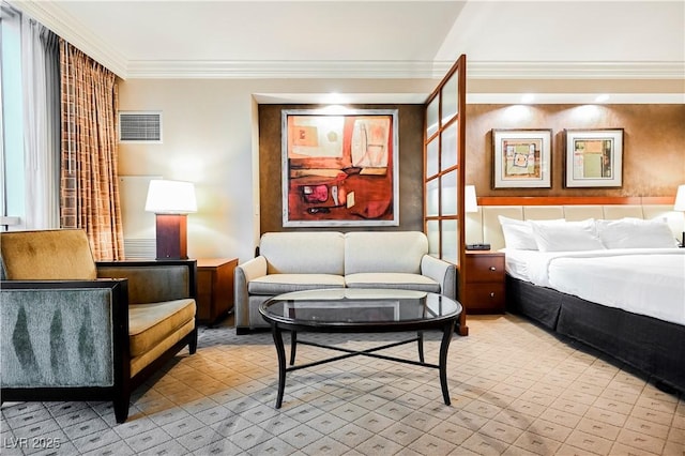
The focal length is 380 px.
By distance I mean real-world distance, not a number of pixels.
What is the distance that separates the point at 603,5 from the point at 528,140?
163 cm

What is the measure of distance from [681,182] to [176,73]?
5887 millimetres

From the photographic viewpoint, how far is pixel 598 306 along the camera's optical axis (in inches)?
105

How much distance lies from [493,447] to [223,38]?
3610mm

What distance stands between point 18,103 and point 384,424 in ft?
11.3

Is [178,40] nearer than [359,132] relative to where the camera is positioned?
Yes

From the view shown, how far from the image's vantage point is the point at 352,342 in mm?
2979

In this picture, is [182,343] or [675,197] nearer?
[182,343]

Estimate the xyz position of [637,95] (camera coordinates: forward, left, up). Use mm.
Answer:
(4211, -3280, 1470)

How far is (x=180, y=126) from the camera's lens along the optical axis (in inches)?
155

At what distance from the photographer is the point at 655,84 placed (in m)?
4.17

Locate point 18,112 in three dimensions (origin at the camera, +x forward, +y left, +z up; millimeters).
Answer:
(2881, 2464, 876)

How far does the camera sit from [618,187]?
4488mm

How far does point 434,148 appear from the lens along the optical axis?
3.94m

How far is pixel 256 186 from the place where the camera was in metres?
4.11

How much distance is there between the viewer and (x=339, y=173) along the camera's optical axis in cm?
424

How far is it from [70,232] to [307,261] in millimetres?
1998

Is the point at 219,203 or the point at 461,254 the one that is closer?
the point at 461,254

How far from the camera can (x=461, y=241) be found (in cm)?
310

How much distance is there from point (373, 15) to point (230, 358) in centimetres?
284

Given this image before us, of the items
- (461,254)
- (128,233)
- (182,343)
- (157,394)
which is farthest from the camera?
(128,233)

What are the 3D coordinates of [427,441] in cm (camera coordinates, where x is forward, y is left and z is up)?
(162, -36, -91)

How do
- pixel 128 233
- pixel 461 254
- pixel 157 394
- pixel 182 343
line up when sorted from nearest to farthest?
pixel 157 394 < pixel 182 343 < pixel 461 254 < pixel 128 233
